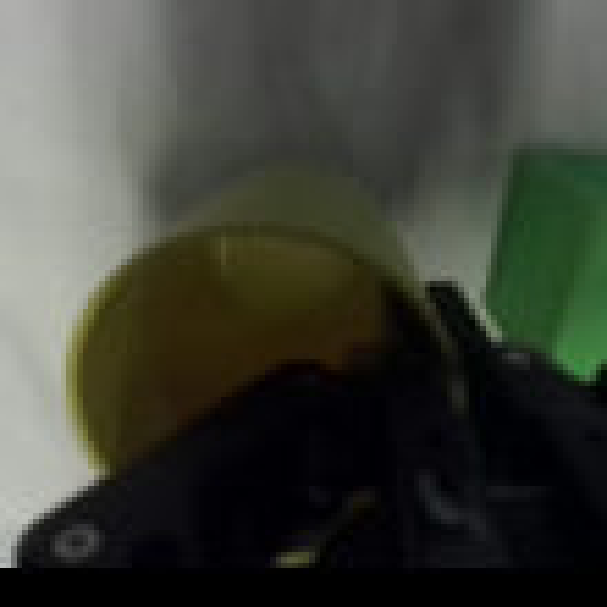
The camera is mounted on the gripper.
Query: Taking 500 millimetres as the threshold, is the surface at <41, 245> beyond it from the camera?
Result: No.
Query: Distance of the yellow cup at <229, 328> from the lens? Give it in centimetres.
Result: About 19.2 centimetres.
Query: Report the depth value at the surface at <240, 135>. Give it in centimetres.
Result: About 19.2 centimetres.
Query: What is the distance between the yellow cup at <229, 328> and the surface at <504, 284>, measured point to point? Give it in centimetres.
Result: About 8.4 centimetres.
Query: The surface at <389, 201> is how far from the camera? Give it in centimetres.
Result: About 20.3 centimetres.
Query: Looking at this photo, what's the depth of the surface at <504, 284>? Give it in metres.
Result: About 0.202 metres.
